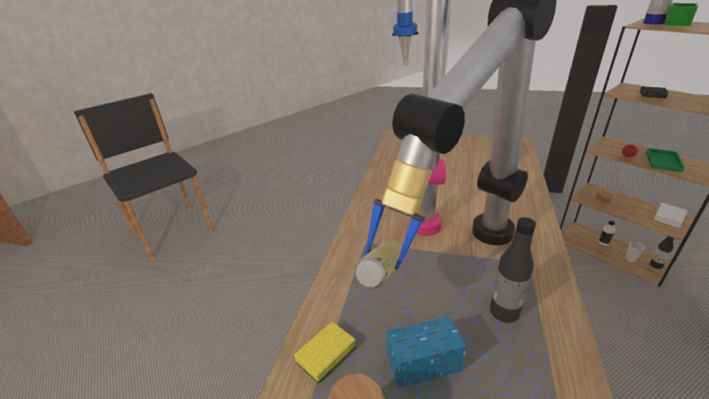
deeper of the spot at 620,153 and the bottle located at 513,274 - the spot at 620,153
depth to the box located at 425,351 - 63.2 cm
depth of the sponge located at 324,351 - 69.4 cm
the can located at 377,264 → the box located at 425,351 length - 17.3 cm
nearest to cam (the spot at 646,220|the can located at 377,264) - the can located at 377,264
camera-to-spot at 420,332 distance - 66.4 cm
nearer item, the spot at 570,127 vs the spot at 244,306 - the spot at 244,306
